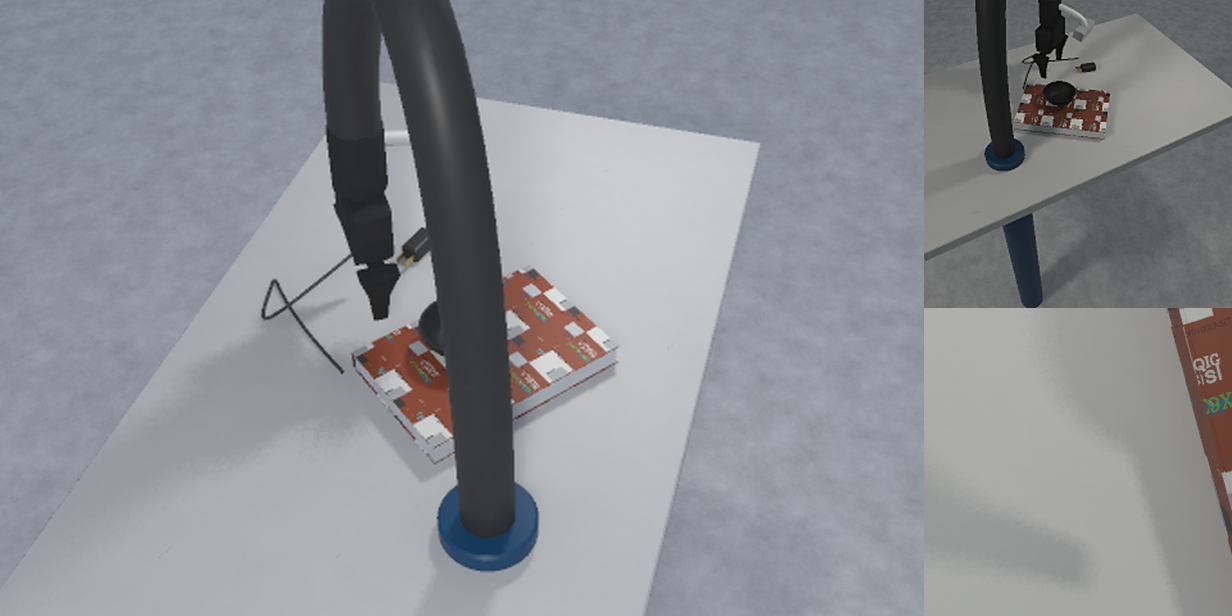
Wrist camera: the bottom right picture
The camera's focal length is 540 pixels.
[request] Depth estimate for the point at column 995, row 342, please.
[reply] approx. 16.6 centimeters
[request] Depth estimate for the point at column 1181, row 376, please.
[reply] approx. 16.7 centimeters
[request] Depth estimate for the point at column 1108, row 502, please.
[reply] approx. 17.6 centimeters
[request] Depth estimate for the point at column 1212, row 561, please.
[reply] approx. 18.0 centimeters
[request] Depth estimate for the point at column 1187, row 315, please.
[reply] approx. 14.0 centimeters
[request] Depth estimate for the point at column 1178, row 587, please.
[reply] approx. 18.3 centimeters
